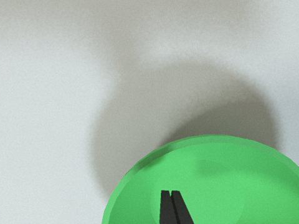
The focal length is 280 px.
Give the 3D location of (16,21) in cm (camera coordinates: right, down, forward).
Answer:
(-6.6, -4.5, 13.4)

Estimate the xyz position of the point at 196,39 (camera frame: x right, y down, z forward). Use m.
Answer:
(0.023, -0.036, 0.140)

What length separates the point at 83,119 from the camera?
0.483ft

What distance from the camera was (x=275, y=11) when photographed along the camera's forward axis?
138mm

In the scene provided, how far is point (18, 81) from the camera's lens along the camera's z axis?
0.141 metres

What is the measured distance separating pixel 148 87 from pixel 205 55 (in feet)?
0.108

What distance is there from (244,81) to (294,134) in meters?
0.041

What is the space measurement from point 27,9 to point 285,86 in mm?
136

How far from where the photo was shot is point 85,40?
13.7 cm

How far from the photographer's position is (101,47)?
0.454ft

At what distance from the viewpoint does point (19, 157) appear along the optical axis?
15.1cm

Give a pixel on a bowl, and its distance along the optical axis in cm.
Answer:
(217,185), 15.5 cm

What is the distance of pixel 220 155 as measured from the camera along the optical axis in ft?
0.482

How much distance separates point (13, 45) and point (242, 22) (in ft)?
0.378

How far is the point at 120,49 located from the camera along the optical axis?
0.139 metres
